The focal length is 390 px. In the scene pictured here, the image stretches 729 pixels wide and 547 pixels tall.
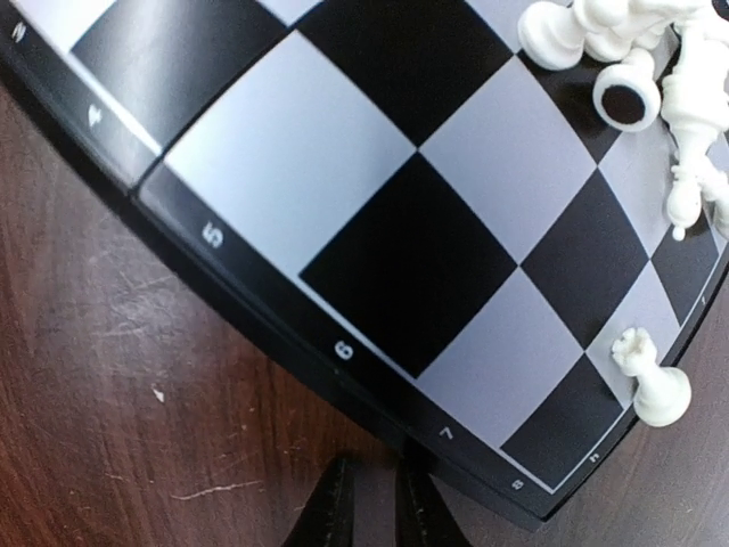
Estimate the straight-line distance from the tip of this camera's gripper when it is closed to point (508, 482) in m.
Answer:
0.04

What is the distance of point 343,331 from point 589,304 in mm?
70

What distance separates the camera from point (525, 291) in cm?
9.2

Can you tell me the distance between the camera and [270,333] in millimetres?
82

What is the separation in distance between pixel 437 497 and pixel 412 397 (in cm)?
2.6

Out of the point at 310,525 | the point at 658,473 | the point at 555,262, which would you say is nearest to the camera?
the point at 310,525

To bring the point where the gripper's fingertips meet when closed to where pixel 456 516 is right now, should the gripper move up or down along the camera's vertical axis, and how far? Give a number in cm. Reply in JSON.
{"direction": "down", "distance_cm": 2.4}

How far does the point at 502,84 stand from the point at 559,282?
0.171 feet

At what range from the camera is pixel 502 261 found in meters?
0.09

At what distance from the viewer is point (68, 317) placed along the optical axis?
0.236 ft

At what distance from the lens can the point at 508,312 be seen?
9.2cm

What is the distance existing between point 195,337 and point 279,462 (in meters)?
0.04

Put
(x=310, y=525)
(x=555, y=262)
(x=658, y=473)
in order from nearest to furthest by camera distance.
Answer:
(x=310, y=525) < (x=555, y=262) < (x=658, y=473)

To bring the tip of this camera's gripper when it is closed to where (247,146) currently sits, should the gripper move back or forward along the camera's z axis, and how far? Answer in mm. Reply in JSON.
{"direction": "back", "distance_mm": 19}

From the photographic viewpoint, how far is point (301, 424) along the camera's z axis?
89mm

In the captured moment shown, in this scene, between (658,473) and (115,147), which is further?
(658,473)

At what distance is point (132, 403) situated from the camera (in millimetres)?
79

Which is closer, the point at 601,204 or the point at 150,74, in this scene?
the point at 150,74

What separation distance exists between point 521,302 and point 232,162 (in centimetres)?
7.5

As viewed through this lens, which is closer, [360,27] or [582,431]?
[360,27]

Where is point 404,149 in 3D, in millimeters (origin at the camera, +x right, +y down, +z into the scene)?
(7, -26, 80)

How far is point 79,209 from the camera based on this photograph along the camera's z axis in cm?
6.9

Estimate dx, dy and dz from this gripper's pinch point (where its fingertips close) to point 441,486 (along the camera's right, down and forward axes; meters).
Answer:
(0.019, 0.008, 0.007)

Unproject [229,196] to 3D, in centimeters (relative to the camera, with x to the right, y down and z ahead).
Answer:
(-2.9, -1.5, 7.4)

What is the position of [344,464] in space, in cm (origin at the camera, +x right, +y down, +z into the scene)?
(-0.6, 4.7, 8.7)

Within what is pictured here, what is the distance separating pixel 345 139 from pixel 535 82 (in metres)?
0.05

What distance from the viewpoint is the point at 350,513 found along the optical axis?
67mm
